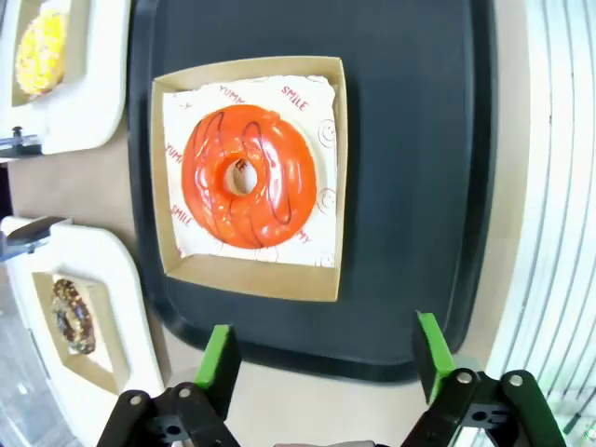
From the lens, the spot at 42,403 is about 40.5 cm away.
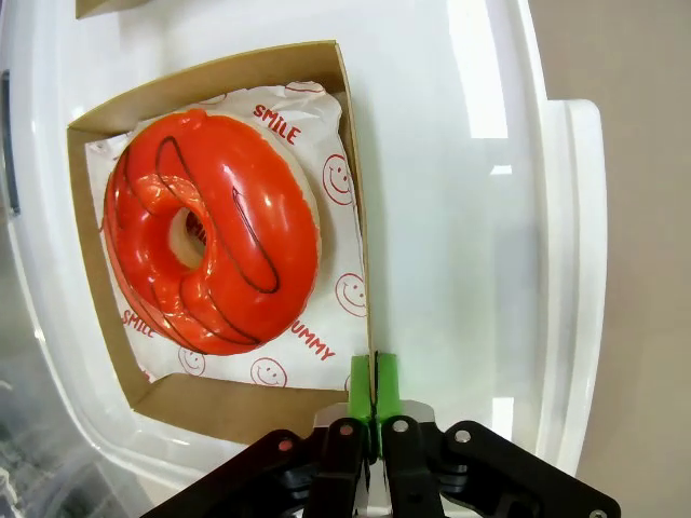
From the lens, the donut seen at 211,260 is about 11.6 cm away.
